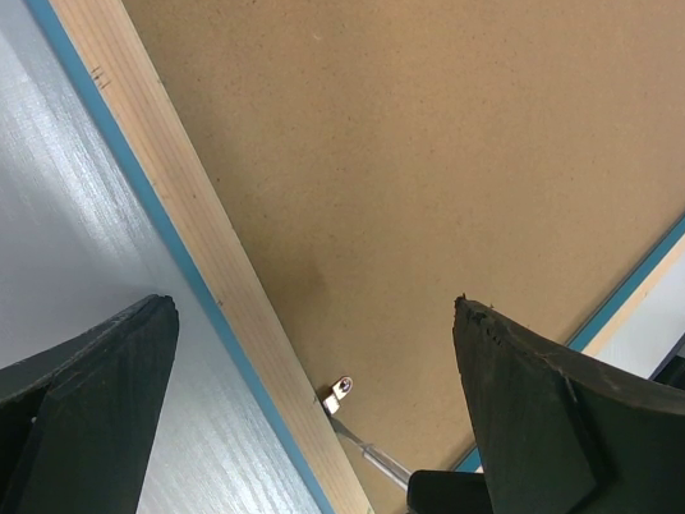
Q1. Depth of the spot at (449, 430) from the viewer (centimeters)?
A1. I'd say 24.5 centimeters.

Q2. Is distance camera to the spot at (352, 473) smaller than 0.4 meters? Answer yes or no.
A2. yes

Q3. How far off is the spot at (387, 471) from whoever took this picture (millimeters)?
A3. 218 millimeters from the camera.

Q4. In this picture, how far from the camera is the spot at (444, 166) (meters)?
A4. The camera is 0.199 meters from the spot at (444, 166).

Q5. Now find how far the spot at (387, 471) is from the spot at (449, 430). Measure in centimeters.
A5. It comes to 4.3 centimeters.

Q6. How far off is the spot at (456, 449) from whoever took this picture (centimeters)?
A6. Maybe 25.4 centimeters.

